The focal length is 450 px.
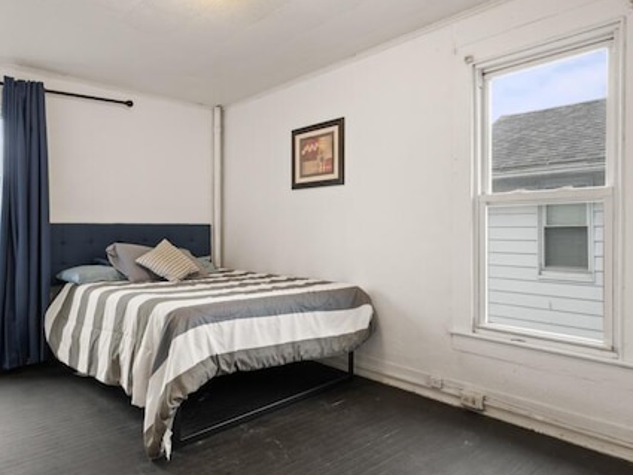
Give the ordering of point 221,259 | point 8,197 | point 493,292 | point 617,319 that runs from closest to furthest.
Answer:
1. point 617,319
2. point 493,292
3. point 8,197
4. point 221,259

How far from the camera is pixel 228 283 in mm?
3521

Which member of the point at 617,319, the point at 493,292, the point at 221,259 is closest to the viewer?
the point at 617,319

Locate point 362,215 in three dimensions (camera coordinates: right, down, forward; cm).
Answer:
(36, -17, 353)

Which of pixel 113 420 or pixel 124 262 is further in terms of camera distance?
pixel 124 262

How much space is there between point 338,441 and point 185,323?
103 centimetres

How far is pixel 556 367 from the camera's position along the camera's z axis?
2.46 meters

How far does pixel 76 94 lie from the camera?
3.97 m

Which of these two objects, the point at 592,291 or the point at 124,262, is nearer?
the point at 592,291

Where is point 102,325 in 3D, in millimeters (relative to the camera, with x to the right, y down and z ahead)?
(-1376, 563, 2850)

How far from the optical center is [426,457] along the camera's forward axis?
7.30 feet

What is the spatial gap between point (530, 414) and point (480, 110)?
1.83 m

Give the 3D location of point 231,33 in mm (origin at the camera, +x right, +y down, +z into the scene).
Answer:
(-598, -1431, 3158)

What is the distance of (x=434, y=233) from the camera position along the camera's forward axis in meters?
3.04

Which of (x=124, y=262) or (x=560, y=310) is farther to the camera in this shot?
(x=124, y=262)

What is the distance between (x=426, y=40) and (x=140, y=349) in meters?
2.67

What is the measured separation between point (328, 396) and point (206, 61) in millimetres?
2763

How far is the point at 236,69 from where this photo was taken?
12.6 ft

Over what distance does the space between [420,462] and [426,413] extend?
62 cm

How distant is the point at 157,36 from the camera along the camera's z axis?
10.4 feet

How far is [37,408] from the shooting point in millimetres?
2810

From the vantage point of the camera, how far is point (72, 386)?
3.23 meters

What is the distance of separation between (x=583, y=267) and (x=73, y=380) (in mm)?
3542
